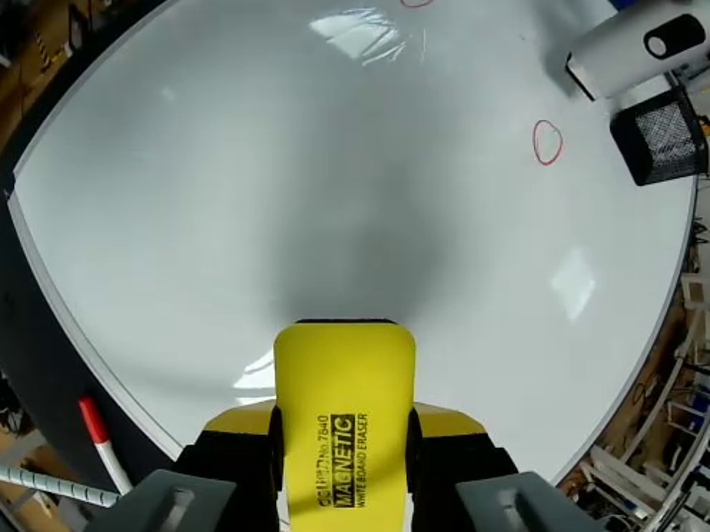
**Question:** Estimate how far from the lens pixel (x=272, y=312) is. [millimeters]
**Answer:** 163 millimeters

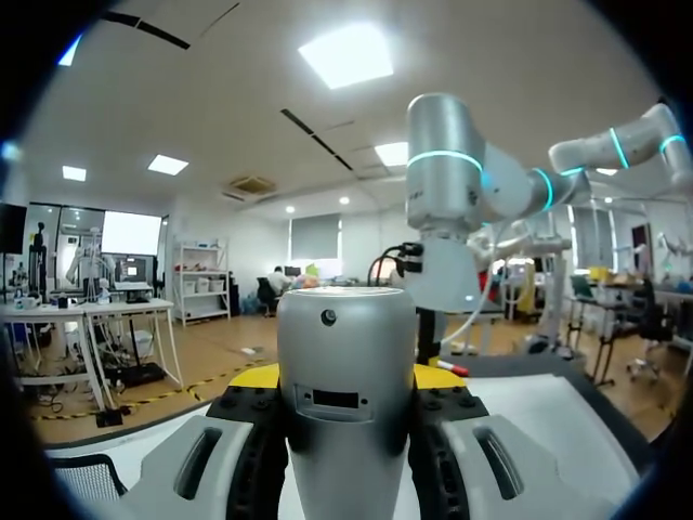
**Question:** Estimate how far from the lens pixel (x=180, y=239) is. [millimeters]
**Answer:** 3618 millimeters

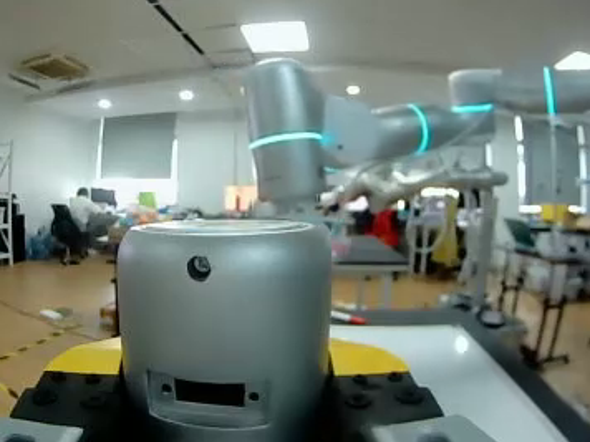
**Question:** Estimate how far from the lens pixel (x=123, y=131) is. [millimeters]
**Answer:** 4862 millimeters

